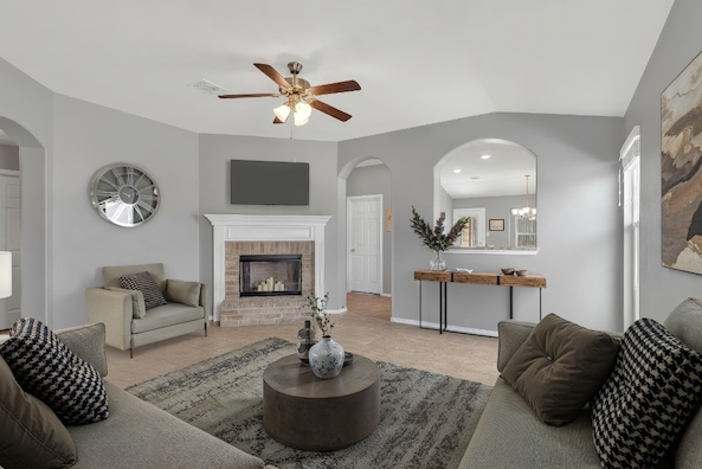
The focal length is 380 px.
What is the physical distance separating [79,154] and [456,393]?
423 centimetres

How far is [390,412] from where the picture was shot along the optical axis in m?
2.45

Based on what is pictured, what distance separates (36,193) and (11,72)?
42.2 inches

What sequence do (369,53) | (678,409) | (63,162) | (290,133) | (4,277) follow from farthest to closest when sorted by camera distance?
(290,133), (63,162), (369,53), (4,277), (678,409)

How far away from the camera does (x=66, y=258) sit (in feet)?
12.4

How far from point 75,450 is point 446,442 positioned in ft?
5.79

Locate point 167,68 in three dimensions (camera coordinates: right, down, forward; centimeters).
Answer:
(-157, -142, 320)

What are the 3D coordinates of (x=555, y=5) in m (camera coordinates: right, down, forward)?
(1.23, -1.38, 2.29)

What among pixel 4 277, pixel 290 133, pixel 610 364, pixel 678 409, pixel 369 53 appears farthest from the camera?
pixel 290 133

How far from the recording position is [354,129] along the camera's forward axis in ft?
16.1

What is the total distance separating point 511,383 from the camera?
1.91 meters

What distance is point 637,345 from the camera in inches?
53.9

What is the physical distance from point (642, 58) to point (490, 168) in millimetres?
4418

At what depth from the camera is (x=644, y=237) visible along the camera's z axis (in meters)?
2.79

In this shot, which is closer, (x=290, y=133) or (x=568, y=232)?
(x=568, y=232)

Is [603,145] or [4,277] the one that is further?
[603,145]

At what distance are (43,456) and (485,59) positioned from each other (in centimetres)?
340

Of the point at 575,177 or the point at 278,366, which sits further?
the point at 575,177

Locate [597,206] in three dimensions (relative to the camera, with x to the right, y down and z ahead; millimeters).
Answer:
(2506, -282, 3881)

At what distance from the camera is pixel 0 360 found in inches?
48.7

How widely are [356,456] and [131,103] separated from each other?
13.1 feet

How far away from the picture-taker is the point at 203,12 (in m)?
2.42

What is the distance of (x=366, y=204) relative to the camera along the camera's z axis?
7.50m
